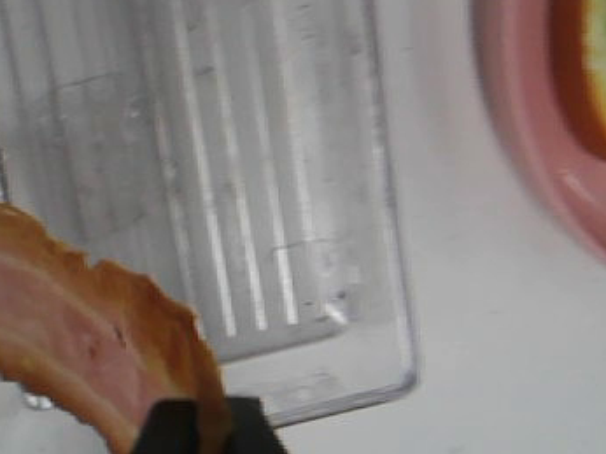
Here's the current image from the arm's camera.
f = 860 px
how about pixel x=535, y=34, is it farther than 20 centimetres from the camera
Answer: yep
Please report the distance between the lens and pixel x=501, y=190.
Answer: roughly 32.2 centimetres
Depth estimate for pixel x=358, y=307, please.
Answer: roughly 31.6 centimetres
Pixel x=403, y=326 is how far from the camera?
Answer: roughly 32.1 centimetres
